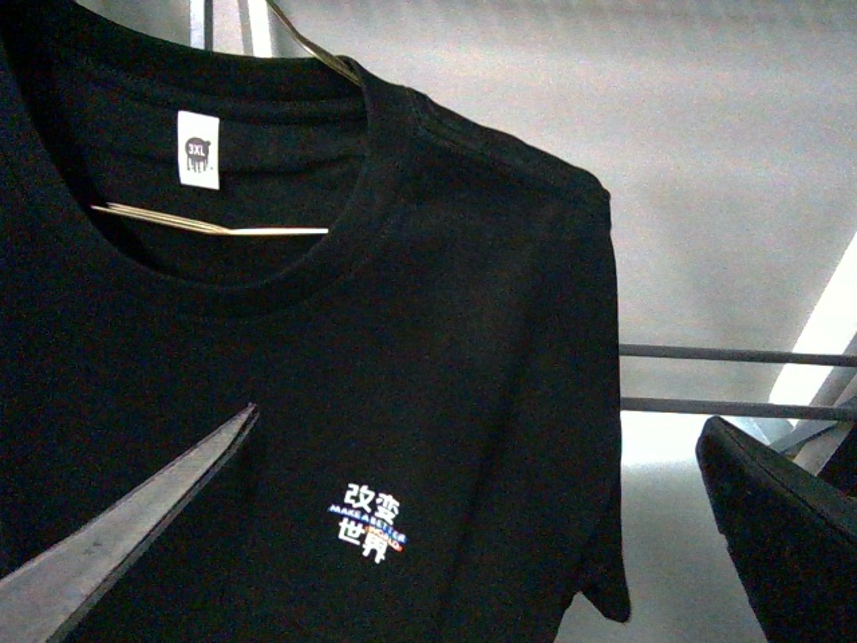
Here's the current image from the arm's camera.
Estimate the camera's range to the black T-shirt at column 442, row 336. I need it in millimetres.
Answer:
~265 millimeters
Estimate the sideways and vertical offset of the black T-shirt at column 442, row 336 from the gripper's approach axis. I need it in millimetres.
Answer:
3 millimeters left; 69 millimeters down
